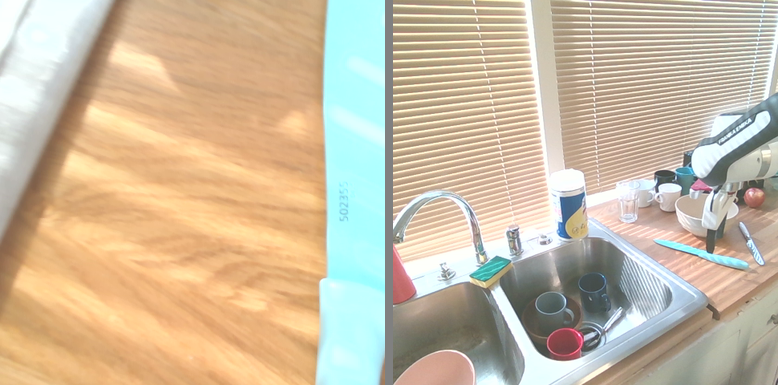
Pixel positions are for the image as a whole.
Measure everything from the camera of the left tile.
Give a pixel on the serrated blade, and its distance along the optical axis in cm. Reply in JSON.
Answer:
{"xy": [372, 156], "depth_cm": 21.2}

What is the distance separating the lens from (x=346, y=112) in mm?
214

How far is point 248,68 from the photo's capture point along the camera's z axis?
218 millimetres

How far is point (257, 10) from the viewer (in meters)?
0.219

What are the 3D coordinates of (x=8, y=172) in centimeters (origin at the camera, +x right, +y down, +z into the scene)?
(-6.7, -0.7, 20.6)

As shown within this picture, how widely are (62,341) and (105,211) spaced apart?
0.170 feet

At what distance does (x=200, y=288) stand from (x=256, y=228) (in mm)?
31

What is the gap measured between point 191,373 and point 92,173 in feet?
0.278

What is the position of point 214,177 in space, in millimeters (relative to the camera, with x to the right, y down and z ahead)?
(8, -6, 216)

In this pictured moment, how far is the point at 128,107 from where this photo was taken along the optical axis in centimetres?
21.8

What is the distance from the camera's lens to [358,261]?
209 mm

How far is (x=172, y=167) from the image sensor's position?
0.712ft

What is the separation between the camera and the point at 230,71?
0.218 meters

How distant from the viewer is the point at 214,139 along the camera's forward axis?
0.217m

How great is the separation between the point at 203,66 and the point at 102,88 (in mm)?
40
